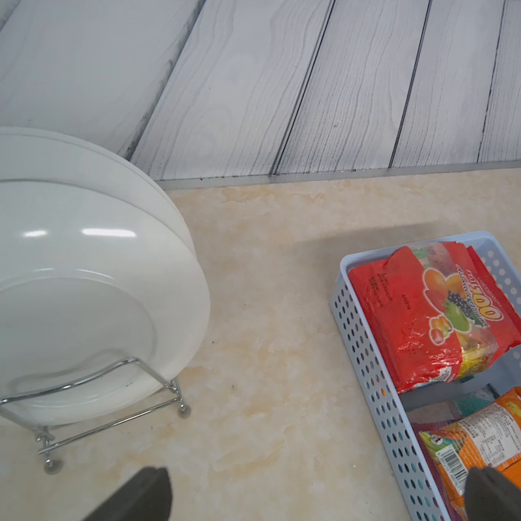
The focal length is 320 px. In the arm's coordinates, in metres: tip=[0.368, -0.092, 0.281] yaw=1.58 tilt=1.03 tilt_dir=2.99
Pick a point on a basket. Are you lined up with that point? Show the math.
Basket: at (375, 387)
Going straight down, the gripper lands at: (242, 492)
Gap right in the image ≈ 0.135 m
Gap up in the image ≈ 0.093 m
Image right, in the arm's axes = (cos(yaw), sin(yaw)) = (cos(1.58), sin(1.58)) = (-0.009, 1.000)
Image up, in the arm's axes = (-sin(yaw), cos(yaw)) = (-1.000, -0.009)
Move = gap right × image right + gap up × image up = 0.135 × (-0.009, 1.000) + 0.093 × (-1.000, -0.009) = (-0.094, 0.134) m
New position = tip + move = (0.368, -0.092) + (-0.094, 0.134) = (0.274, 0.042) m
Distance to move = √((-0.094)² + 0.134²) = 0.164 m
Lined up (within 0.02 m)? 0.164 ≥ 0.02, so no
